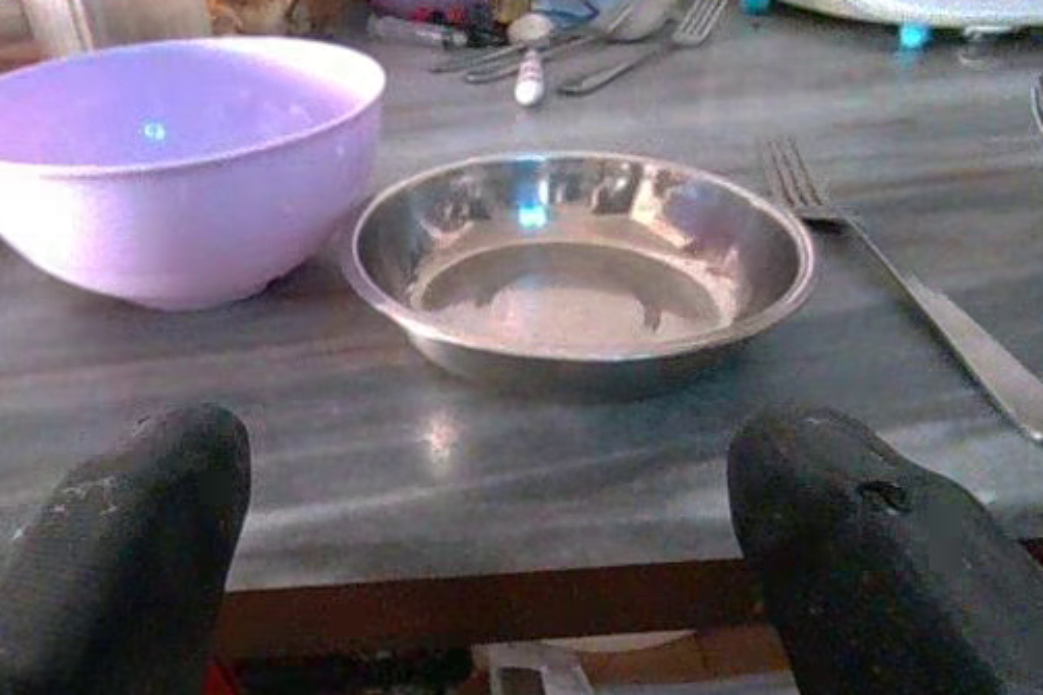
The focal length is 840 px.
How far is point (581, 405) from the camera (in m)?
0.238
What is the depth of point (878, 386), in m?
0.243
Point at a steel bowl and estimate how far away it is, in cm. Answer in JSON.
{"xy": [581, 270], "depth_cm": 29.2}
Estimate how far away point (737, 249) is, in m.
0.281
